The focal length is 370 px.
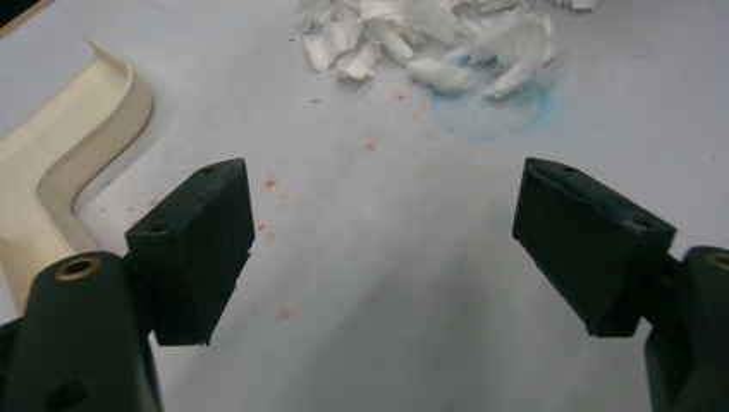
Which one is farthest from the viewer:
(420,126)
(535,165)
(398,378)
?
(420,126)

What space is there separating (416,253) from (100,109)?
0.209m

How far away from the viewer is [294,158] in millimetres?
163

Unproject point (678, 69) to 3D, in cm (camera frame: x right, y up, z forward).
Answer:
(11.8, 5.1, 13.8)

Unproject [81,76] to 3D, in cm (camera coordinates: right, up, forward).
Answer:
(-18.1, 8.3, 23.8)

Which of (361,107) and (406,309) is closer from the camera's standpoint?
(406,309)

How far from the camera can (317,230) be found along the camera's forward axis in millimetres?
142

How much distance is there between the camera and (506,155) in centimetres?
13.8

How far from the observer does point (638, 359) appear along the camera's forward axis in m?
0.098

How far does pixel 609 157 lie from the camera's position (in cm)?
12.8

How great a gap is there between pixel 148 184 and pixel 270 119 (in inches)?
2.61

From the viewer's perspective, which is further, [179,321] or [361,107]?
[361,107]

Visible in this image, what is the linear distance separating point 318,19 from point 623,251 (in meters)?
0.195

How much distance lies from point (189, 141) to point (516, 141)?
15.2 cm

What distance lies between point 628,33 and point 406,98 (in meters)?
0.094

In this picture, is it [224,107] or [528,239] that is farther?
[224,107]

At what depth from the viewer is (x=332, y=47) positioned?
0.193m

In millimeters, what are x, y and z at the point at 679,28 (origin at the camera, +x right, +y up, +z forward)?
(126, 71, 147)

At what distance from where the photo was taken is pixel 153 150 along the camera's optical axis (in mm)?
190

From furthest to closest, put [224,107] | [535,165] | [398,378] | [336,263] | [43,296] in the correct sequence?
[224,107] → [336,263] → [398,378] → [535,165] → [43,296]

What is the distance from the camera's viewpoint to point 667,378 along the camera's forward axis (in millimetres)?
61

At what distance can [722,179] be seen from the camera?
0.378 ft
